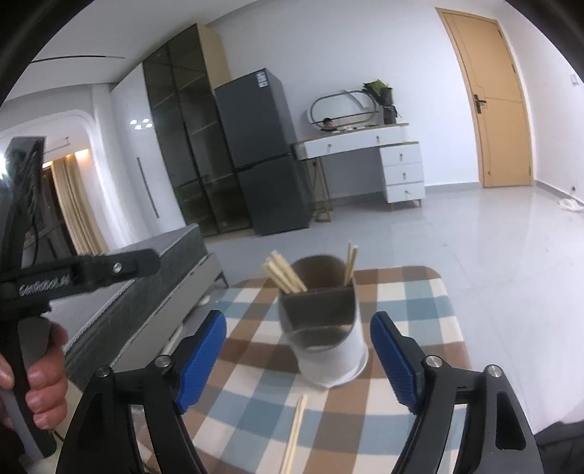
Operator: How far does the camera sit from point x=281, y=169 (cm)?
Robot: 179.1 cm
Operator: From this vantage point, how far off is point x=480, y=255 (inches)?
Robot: 37.9 in
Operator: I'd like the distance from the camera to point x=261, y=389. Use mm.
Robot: 326 mm
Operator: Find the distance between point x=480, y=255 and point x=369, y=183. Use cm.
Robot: 142.2 cm
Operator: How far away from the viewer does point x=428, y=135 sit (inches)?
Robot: 72.0 in
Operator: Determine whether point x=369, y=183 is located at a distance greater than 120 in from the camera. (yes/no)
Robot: No
